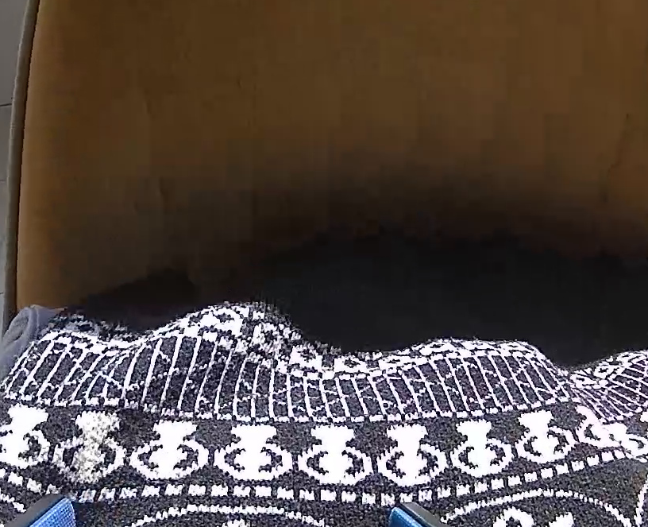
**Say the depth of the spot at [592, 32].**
0.268 m

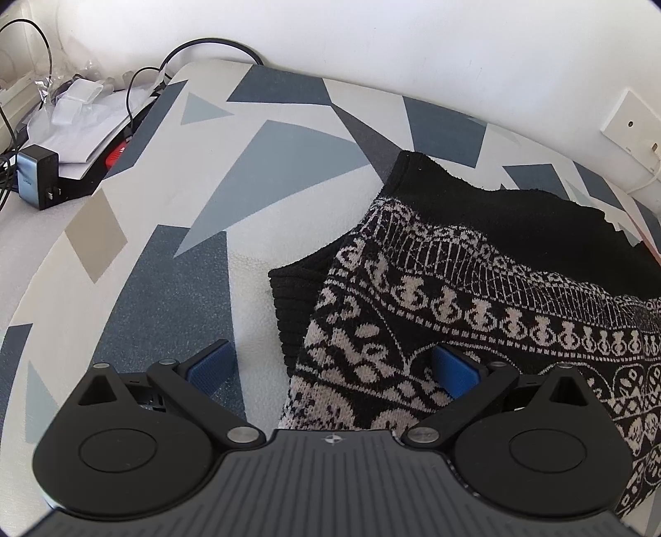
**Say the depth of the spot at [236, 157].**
0.235 m

